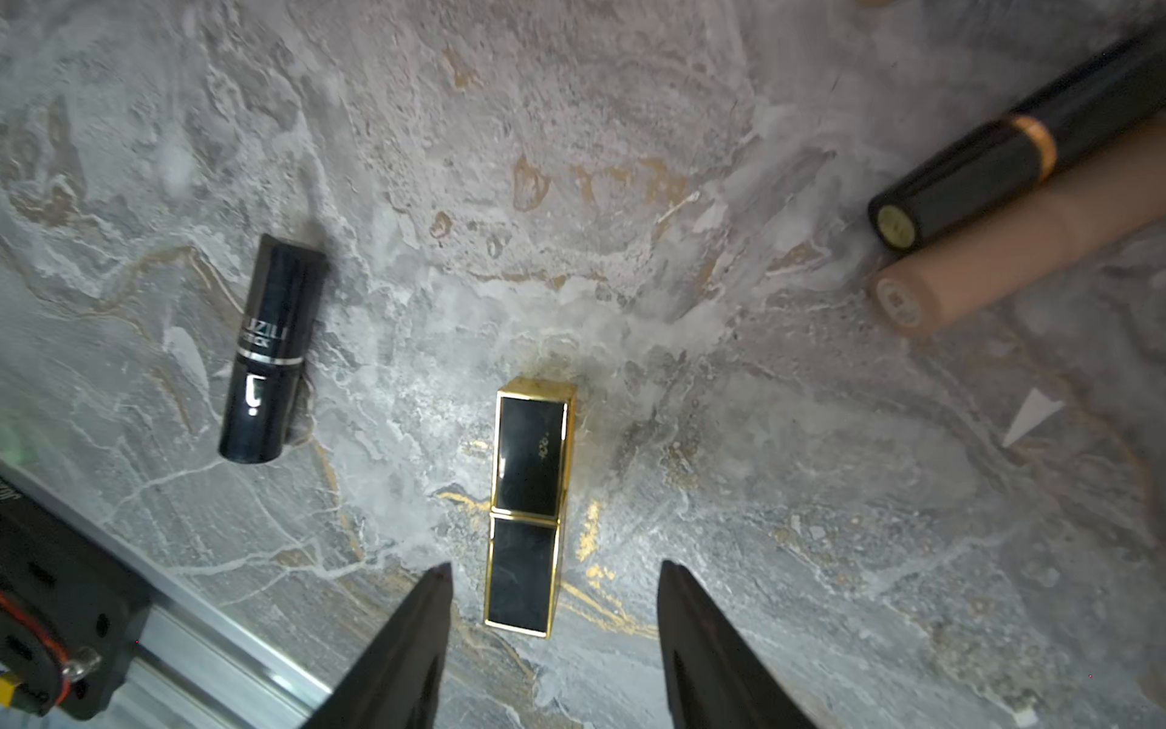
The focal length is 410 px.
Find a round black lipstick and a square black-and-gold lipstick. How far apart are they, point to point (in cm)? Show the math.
Round black lipstick: pixel (271, 347), depth: about 13.9 cm
Square black-and-gold lipstick: pixel (533, 505), depth: about 12.6 cm
Gap in the image plane: about 10.1 cm
Depth gap = 13.9 - 12.6 = 1.3 cm
Total distance = sqrt(gap in the image plane^2 + depth gap^2) = sqrt(10.1^2 + 1.3^2) = 10.2 cm
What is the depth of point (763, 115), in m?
0.125
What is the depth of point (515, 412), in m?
0.123
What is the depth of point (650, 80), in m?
0.129
